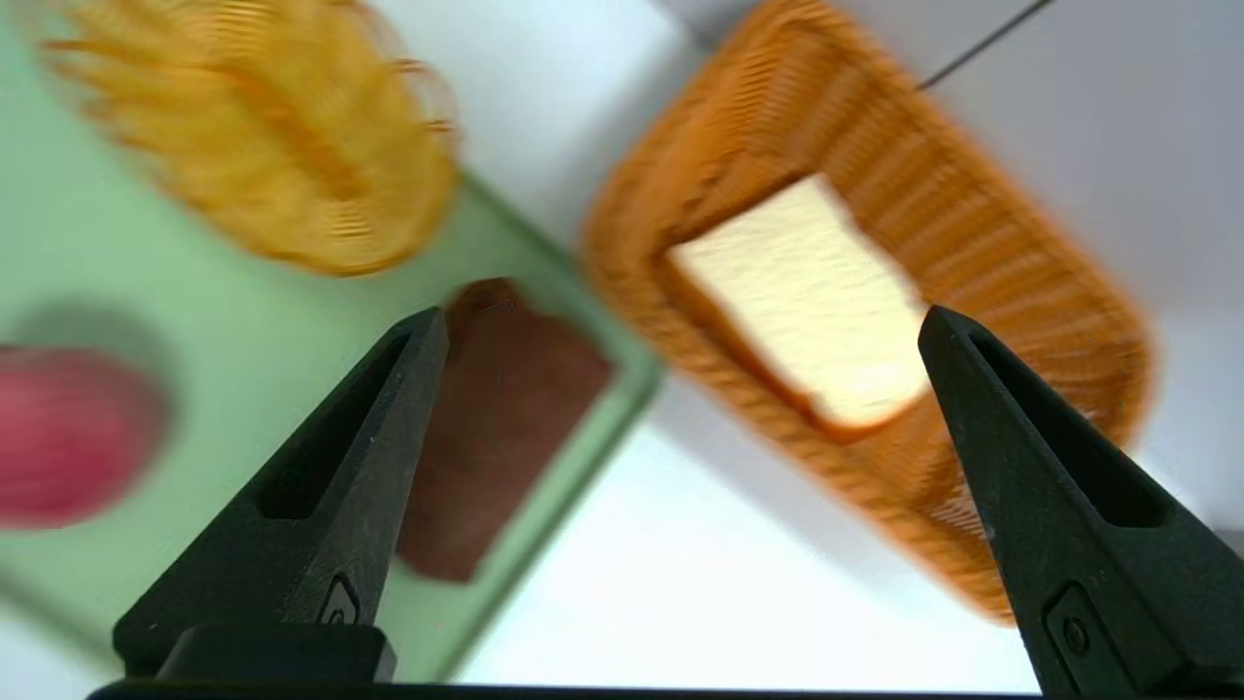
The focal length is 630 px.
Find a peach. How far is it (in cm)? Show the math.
Pixel: (68, 437)
Edges: (83, 350), (83, 519)
Apparent size = 519 - 350 = 169 px
Actual size ~ 6.2 cm
Distance = focal length * actual size / apparent size = 630 * 6.2 / 169 = 23.1 cm
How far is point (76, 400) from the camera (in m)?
0.218
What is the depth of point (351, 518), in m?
0.078
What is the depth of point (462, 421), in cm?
26.2
